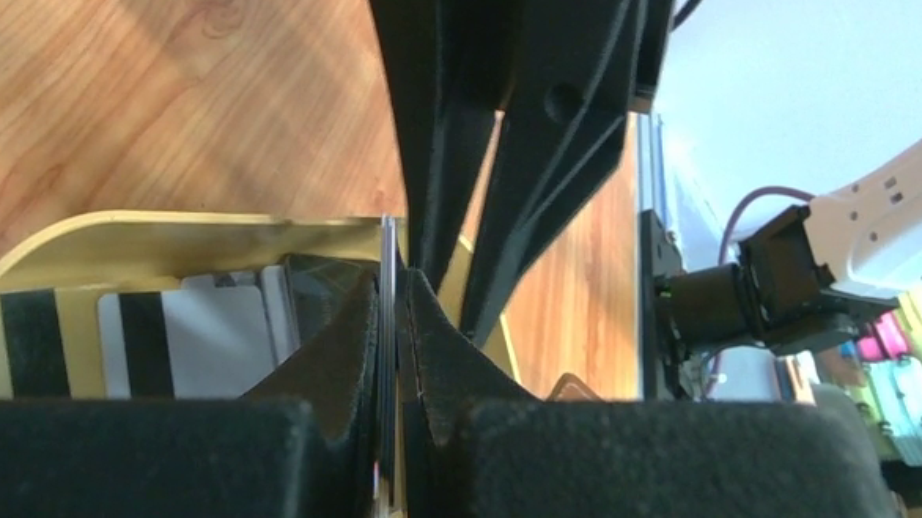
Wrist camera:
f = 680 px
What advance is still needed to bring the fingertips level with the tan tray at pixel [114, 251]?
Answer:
Approximately 0.3 in.
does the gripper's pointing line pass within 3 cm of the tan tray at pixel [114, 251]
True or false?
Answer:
False.
